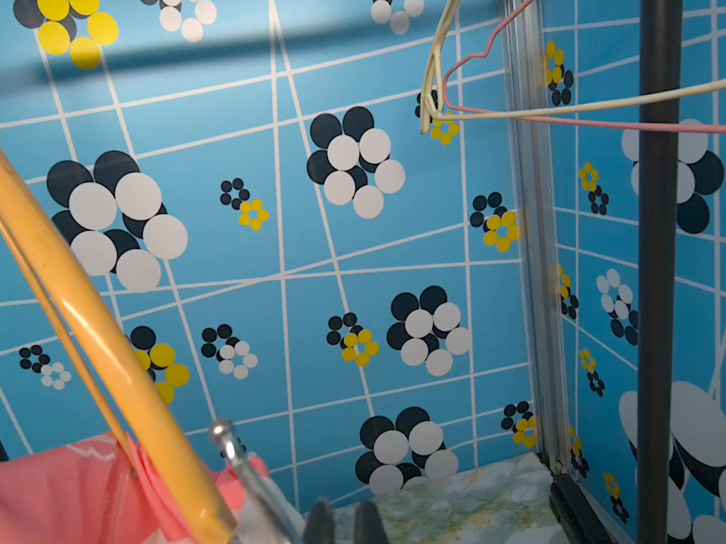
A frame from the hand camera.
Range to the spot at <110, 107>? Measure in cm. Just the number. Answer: 50.9
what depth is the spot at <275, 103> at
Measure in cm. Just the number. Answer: 54.9
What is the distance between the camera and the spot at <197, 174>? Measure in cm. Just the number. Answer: 54.8
